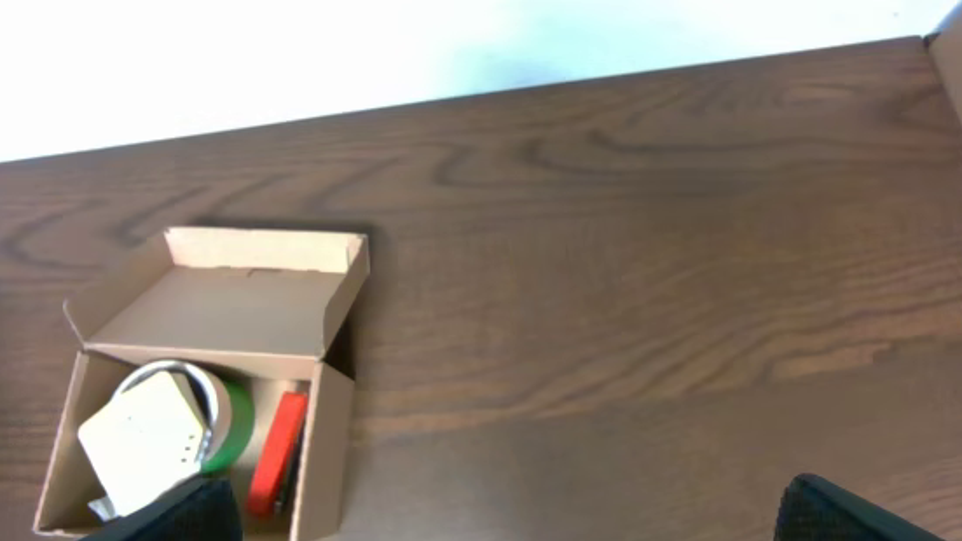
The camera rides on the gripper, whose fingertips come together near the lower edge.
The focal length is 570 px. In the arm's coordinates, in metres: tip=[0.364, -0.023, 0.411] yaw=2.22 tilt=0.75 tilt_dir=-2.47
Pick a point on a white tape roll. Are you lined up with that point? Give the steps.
White tape roll: pixel (213, 390)
Where the gripper would land, going straight down: (517, 503)
Gap right in the image ≈ -0.241 m
Gap up in the image ≈ 0.084 m
Image right, in the arm's axes = (cos(yaw), sin(yaw)) = (cos(2.22), sin(2.22)) = (-0.605, 0.797)
Image up, in the arm's axes = (-sin(yaw), cos(yaw)) = (-0.797, -0.605)
Move = gap right · image right + gap up · image up = -0.241 · (-0.605, 0.797) + 0.084 · (-0.797, -0.605) = (0.079, -0.243) m
New position = tip + move = (0.364, -0.023) + (0.079, -0.243) = (0.443, -0.266) m
Length of the move = √(0.079² + (-0.243)²) = 0.256 m
Lined up (within 0.02 m)? 0.256 ≥ 0.02, so no
